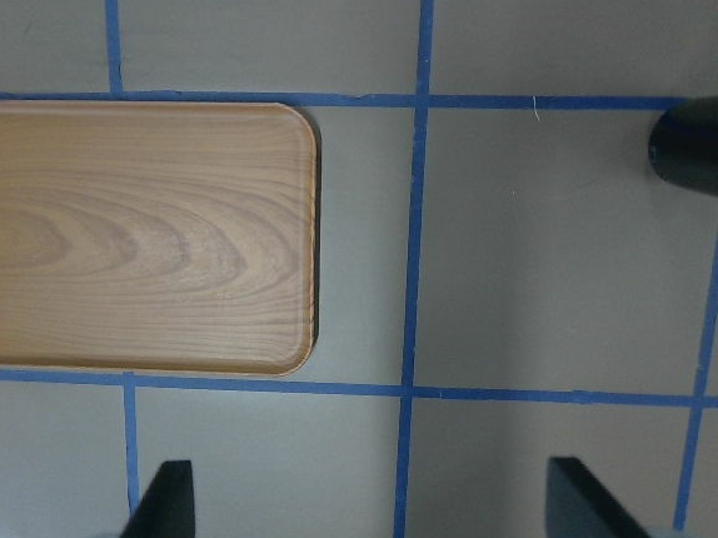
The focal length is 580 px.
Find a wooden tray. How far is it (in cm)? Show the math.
Location: (124, 234)
Edges: (124, 366), (128, 102)
Apparent size = √((128 - 124)² + (366 - 102)²) = 264 px
True size ≈ 22.3 cm
Depth = focal length · true size / apparent size = 580 · 22.3 / 264 = 49.0 cm
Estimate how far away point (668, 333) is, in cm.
47.3
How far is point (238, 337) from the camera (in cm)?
49.3
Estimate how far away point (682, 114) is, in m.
0.415
